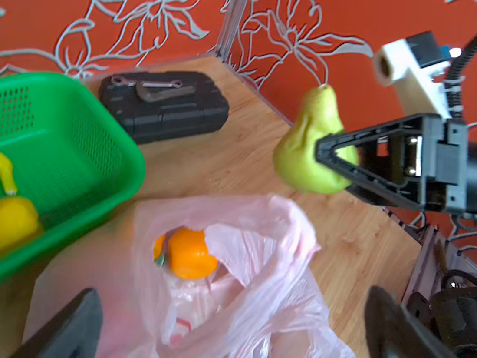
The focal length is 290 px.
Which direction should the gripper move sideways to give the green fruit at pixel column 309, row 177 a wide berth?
Left.
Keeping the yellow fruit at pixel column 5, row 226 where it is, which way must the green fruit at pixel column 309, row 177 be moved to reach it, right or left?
Left.
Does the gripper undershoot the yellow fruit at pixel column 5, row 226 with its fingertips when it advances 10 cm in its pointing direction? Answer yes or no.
Yes.
